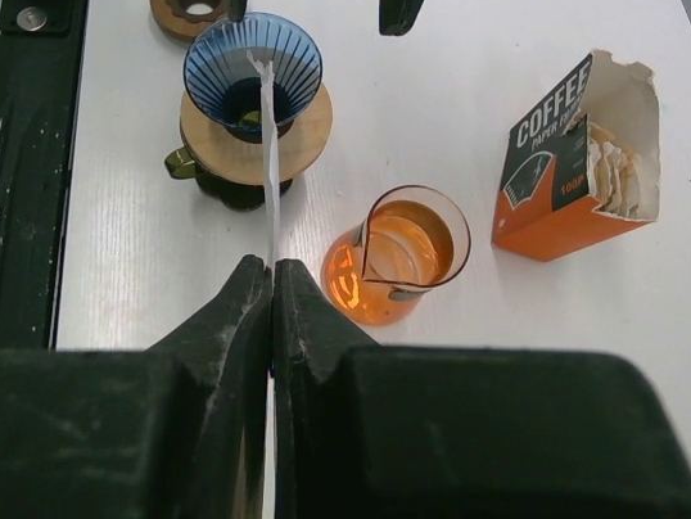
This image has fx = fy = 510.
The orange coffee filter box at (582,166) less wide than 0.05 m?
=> No.
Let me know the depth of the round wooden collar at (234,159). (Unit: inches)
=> 15.0 in.
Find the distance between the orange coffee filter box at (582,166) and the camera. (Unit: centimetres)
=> 36.6 cm.
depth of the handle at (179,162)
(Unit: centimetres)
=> 40.2 cm.
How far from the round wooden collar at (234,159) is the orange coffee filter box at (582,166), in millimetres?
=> 256 mm.
